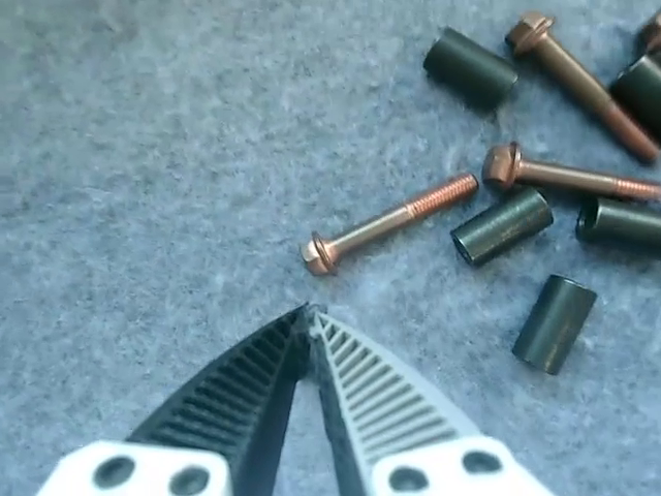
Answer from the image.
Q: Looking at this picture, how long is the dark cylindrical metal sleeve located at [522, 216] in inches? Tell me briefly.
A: Best guess, 1.4 inches.
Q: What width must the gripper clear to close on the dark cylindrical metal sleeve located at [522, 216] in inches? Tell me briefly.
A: I'd put it at 0.6 inches.
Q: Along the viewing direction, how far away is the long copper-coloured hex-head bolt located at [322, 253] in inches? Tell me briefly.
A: I'd estimate 7.2 inches.
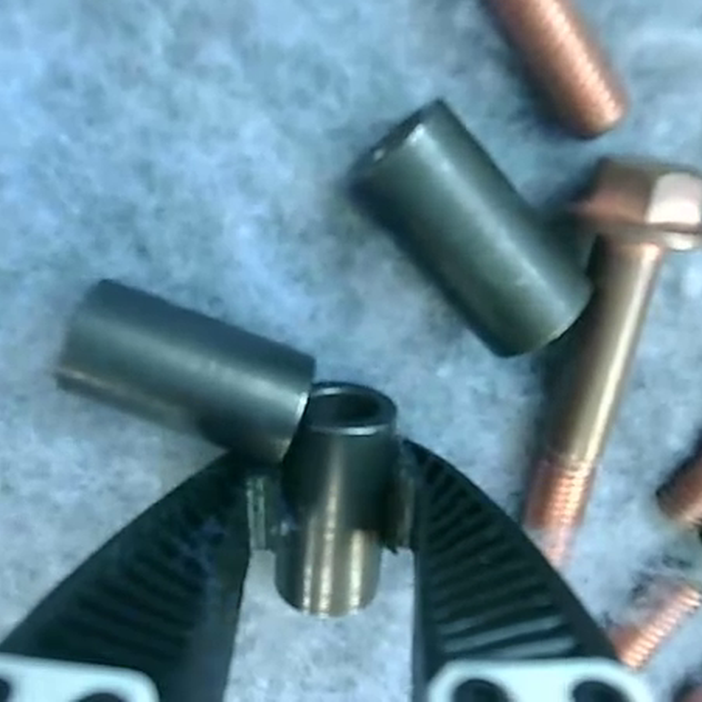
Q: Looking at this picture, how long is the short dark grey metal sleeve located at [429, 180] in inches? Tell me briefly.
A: Best guess, 1.4 inches.
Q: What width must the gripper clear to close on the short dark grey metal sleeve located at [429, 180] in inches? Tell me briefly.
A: I'd put it at 0.6 inches.
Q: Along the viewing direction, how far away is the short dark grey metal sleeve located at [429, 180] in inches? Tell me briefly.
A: I'd estimate 3.4 inches.
